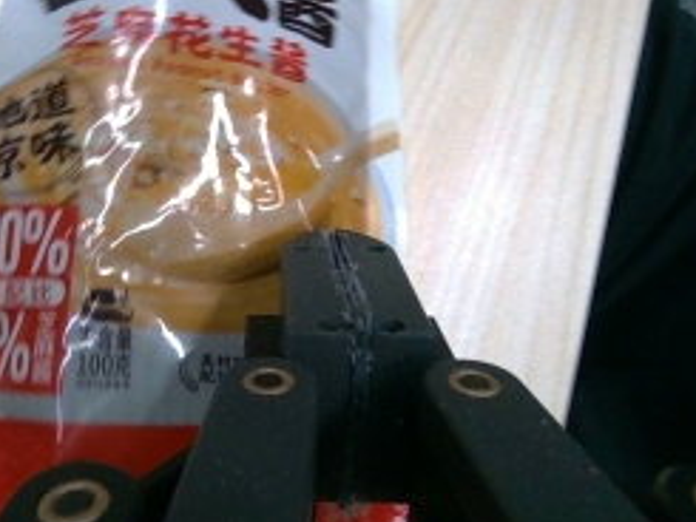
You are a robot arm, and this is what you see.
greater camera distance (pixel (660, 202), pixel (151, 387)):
Pixel (660, 202)
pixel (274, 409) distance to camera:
6 centimetres
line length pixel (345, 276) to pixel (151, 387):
4 centimetres
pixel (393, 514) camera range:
9 centimetres
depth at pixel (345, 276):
9 centimetres
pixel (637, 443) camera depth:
21 centimetres
